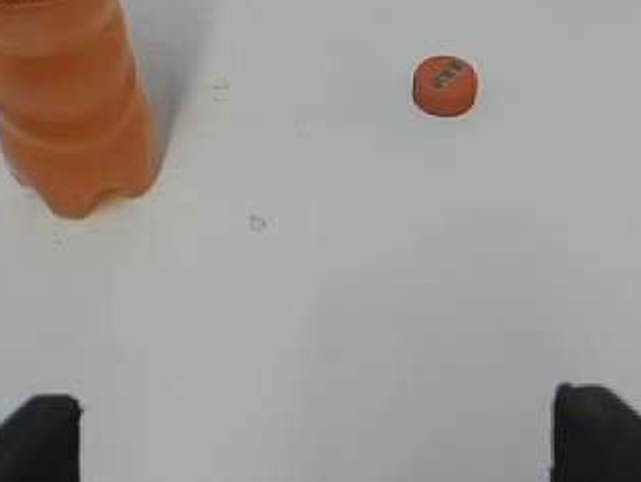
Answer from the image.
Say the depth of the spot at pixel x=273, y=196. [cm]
43.1 cm.
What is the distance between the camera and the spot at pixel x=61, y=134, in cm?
38.0 cm.
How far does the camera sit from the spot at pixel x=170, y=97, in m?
0.466 m.
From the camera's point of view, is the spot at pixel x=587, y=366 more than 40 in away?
No.
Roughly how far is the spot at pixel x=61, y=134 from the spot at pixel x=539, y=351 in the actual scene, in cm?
20.3 cm.
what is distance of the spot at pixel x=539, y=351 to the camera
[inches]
15.2 in.
